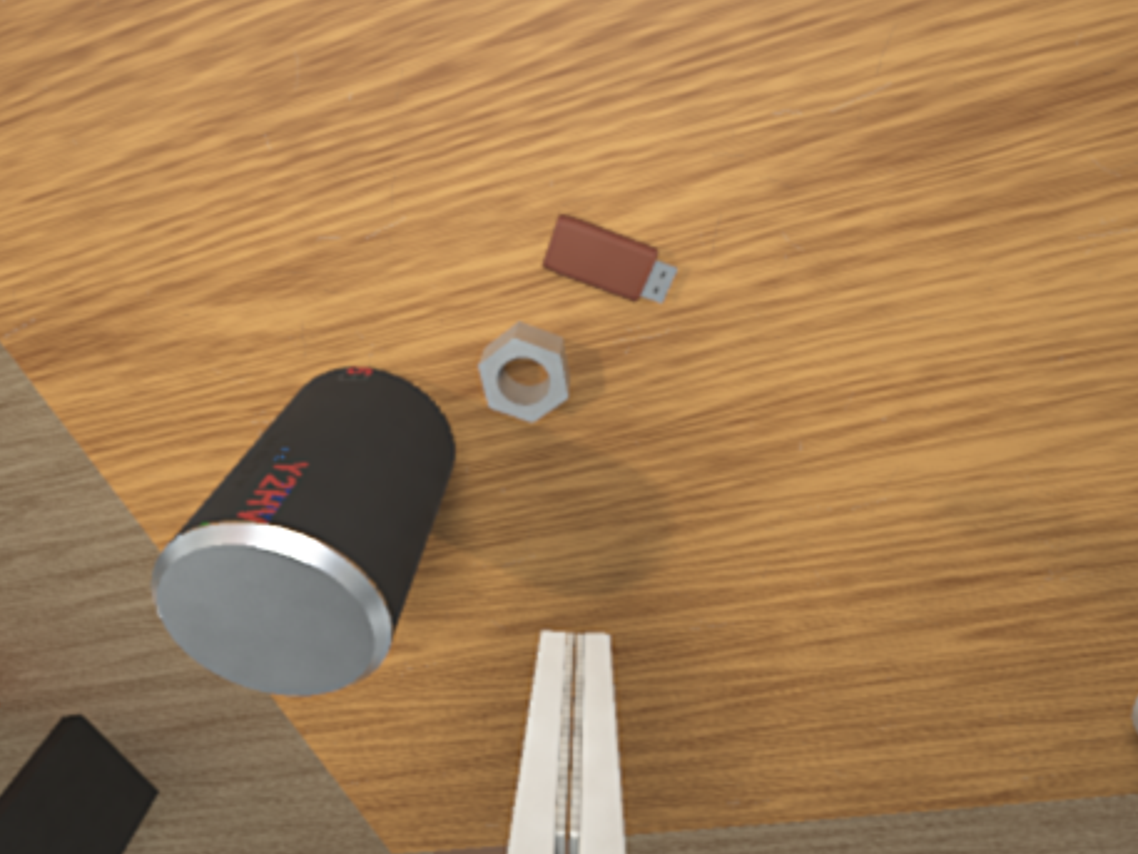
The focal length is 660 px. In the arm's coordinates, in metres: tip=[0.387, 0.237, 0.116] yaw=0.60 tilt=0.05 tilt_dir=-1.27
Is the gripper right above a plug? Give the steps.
Plug: pixel (606, 260)
Going straight down, the gripper lands at: (591, 366)
Gap right in the image ≈ 0.004 m
Gap up in the image ≈ 0.047 m
Image right, in the arm's axes = (cos(yaw), sin(yaw)) = (cos(0.60), sin(0.60)) = (0.825, 0.565)
Image up, in the arm's axes = (-sin(yaw), cos(yaw)) = (-0.565, 0.825)
Move = gap right · image right + gap up · image up = 0.004 · (0.825, 0.565) + 0.047 · (-0.565, 0.825) = (-0.023, 0.041) m
Goal = tip + move = (0.387, 0.237) + (-0.023, 0.041) = (0.364, 0.278) m
Distance to move = √((-0.023)² + 0.041²) = 0.047 m
Lined up (within 0.02 m)? 0.047 ≥ 0.02, so no
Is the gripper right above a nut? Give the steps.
Nut: pixel (521, 394)
Going straight down, the gripper lands at: (591, 366)
Gap right in the image ≈ -0.028 m
Gap up in the image ≈ -0.009 m
Image right, in the arm's axes = (cos(yaw), sin(yaw)) = (cos(0.60), sin(0.60)) = (0.825, 0.565)
Image up, in the arm's axes = (-sin(yaw), cos(yaw)) = (-0.565, 0.825)
Move = gap right · image right + gap up · image up = -0.028 · (0.825, 0.565) + (-0.009) · (-0.565, 0.825) = (-0.018, -0.023) m
Goal = tip + move = (0.387, 0.237) + (-0.018, -0.023) = (0.369, 0.214) m
Distance to move = √((-0.018)² + (-0.023)²) = 0.029 m
Lined up (within 0.02 m)? 0.029 ≥ 0.02, so no
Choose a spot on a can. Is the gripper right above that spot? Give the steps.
Can: pixel (312, 536)
Going straight down, the gripper lands at: (591, 366)
Gap right in the image ≈ -0.077 m
Gap up in the image ≈ -0.006 m
Image right, in the arm's axes = (cos(yaw), sin(yaw)) = (cos(0.60), sin(0.60)) = (0.825, 0.565)
Image up, in the arm's axes = (-sin(yaw), cos(yaw)) = (-0.565, 0.825)
Move = gap right · image right + gap up · image up = -0.077 · (0.825, 0.565) + (-0.006) · (-0.565, 0.825) = (-0.060, -0.048) m
Goal = tip + move = (0.387, 0.237) + (-0.060, -0.048) = (0.327, 0.189) m
Distance to move = √((-0.060)² + (-0.048)²) = 0.077 m
Lined up (within 0.02 m)? 0.077 ≥ 0.02, so no
